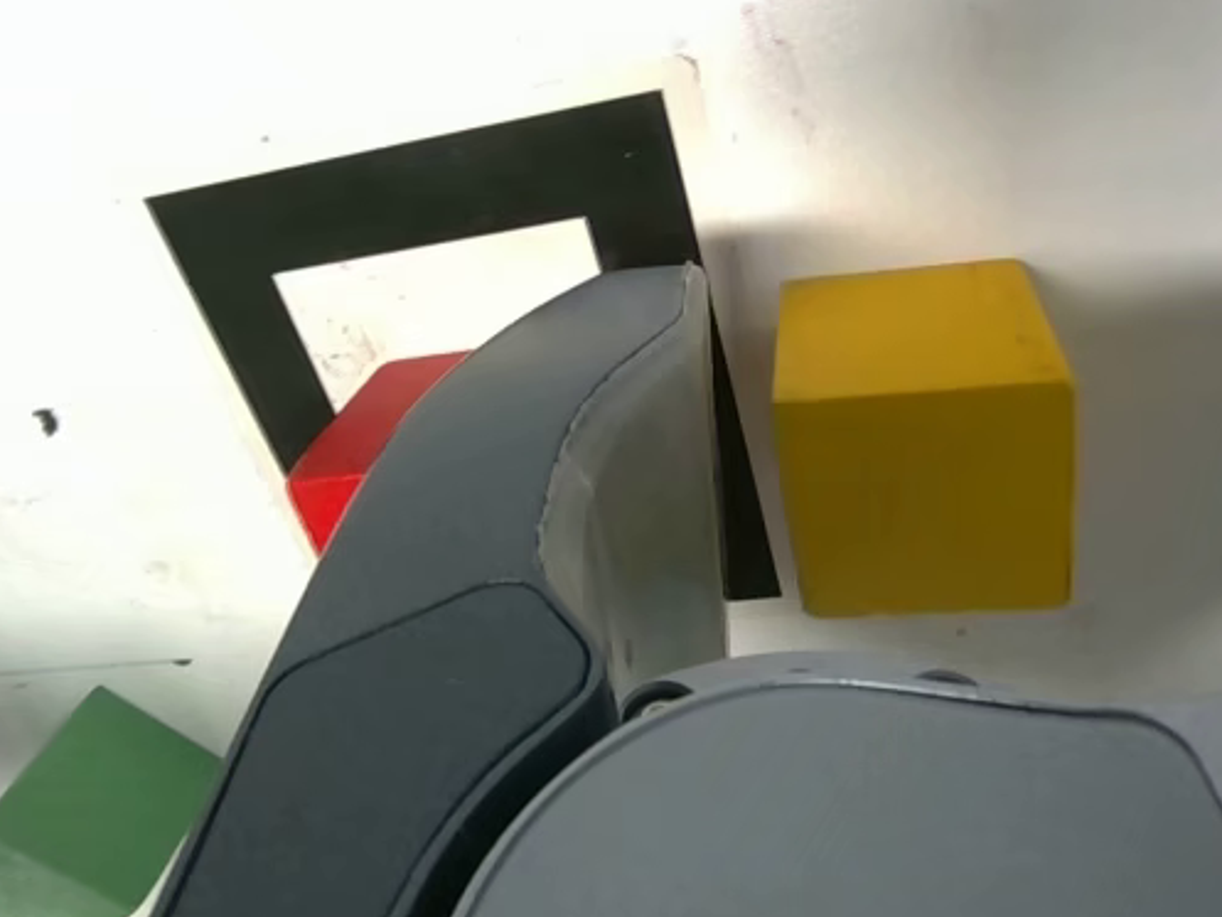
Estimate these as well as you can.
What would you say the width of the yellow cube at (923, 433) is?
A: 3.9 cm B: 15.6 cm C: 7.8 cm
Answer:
A: 3.9 cm
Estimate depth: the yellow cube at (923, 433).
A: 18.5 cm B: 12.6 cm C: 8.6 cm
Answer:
B: 12.6 cm
